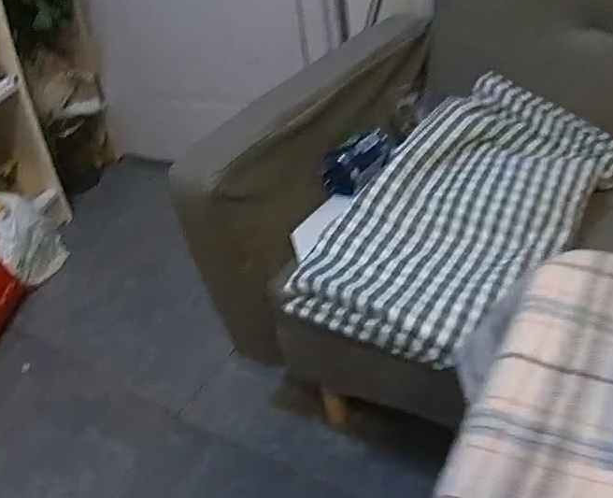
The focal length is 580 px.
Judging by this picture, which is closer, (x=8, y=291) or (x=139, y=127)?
(x=8, y=291)

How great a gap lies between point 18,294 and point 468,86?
1056 mm

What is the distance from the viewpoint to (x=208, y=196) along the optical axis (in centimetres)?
64.8

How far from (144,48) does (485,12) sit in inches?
39.48

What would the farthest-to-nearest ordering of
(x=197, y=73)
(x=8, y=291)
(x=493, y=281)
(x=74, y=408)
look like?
(x=197, y=73)
(x=8, y=291)
(x=74, y=408)
(x=493, y=281)

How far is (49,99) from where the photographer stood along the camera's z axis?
1636mm

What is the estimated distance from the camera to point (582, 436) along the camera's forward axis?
0.230 m

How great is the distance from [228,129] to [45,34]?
1.072 meters

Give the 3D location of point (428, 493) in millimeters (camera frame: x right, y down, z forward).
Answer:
(168, 339, 736)

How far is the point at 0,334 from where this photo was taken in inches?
46.70

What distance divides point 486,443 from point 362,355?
1.321 ft

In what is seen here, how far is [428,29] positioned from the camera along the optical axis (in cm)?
94.8

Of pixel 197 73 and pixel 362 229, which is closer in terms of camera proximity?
pixel 362 229

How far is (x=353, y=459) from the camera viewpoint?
800mm

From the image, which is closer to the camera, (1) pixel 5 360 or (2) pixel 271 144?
(2) pixel 271 144

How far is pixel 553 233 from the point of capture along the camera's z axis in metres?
0.640

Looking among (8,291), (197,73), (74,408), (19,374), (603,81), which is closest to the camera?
(603,81)

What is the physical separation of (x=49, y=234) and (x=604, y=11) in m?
1.289

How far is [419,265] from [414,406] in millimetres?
168

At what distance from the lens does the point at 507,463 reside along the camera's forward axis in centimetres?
22.6

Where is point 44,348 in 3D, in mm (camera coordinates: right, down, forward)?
(-561, 185, 1124)

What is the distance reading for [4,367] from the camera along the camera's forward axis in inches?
43.02

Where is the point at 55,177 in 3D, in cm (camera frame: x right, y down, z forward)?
(-71.0, -22.7, 152.5)
